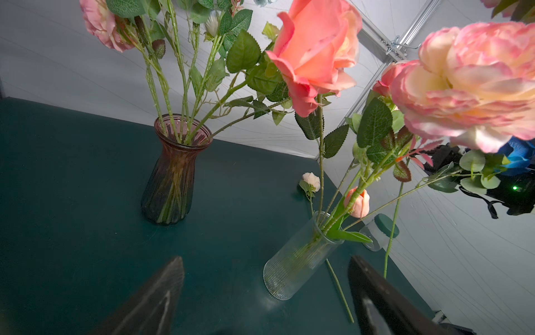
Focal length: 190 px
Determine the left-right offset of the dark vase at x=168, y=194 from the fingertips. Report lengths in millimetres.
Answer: Close to 196 millimetres to the left.
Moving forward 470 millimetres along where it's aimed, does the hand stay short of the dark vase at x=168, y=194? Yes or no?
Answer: no
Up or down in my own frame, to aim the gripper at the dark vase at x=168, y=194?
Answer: Go down.
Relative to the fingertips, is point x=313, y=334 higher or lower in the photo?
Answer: Point x=313, y=334 is lower in the photo.
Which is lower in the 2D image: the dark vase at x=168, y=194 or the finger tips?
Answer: The finger tips are lower in the 2D image.
